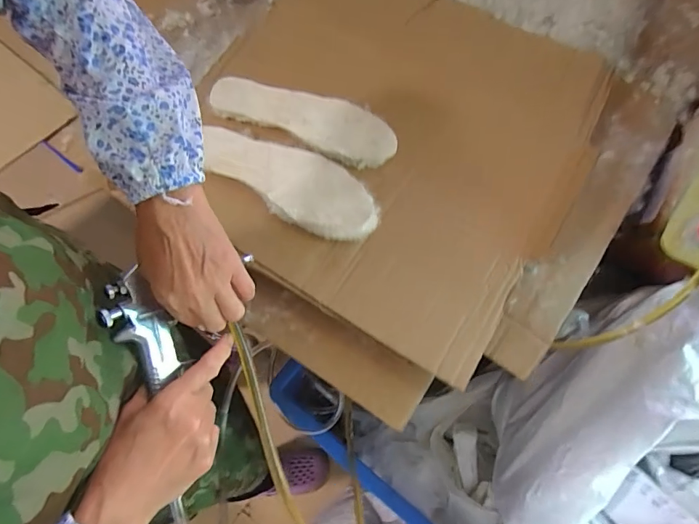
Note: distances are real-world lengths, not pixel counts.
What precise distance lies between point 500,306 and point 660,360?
0.606 feet

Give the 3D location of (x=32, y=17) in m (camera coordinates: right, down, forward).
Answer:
(-0.203, -0.156, 0.268)

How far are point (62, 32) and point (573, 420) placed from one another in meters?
0.62

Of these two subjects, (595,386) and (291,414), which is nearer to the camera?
(595,386)

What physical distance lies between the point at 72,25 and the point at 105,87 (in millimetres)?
39

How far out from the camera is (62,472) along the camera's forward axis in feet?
0.79

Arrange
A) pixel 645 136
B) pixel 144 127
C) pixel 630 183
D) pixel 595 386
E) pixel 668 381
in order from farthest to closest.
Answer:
pixel 645 136 > pixel 630 183 > pixel 595 386 > pixel 668 381 > pixel 144 127

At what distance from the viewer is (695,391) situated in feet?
1.46

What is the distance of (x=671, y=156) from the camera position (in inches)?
23.60

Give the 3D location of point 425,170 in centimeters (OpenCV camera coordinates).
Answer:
(10.4, -12.5, 57.2)

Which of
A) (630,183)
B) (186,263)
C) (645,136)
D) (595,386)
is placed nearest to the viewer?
(186,263)

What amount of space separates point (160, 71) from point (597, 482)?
0.57 meters

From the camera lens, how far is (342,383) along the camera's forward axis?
0.51 meters

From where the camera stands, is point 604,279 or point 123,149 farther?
point 604,279

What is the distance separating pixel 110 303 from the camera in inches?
13.73

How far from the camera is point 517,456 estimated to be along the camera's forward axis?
1.765 feet

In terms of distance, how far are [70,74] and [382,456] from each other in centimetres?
67.5

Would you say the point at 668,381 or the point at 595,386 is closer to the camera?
the point at 668,381

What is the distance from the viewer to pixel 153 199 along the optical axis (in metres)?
0.31

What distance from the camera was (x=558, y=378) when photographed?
58.1 cm

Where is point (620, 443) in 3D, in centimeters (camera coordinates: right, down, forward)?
(29.1, 19.5, 45.0)

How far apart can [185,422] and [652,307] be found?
0.51 m

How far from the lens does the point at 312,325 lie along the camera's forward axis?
0.52 metres
